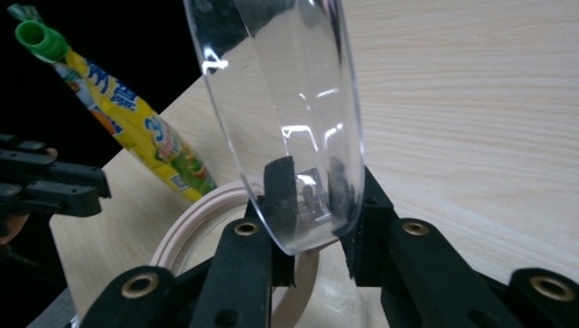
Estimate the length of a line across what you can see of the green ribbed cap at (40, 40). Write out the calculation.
Physical size ~ 1.9 cm
Opposite edges: (34, 53), (48, 27)
Size in the image = sqrt((48 - 34)**2 + (53 - 27)**2) = 30 px
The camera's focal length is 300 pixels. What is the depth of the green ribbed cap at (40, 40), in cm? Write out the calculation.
Depth = focal length * physical size / size in the image = 300 * 1.9 / 30 = 19.0 cm
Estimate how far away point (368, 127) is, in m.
0.27
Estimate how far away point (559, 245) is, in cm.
15.1
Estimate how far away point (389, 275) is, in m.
0.07
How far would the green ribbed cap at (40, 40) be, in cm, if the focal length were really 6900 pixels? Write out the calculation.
Depth = focal length * physical size / size in the image = 6900 * 1.9 / 30 = 437.0 cm
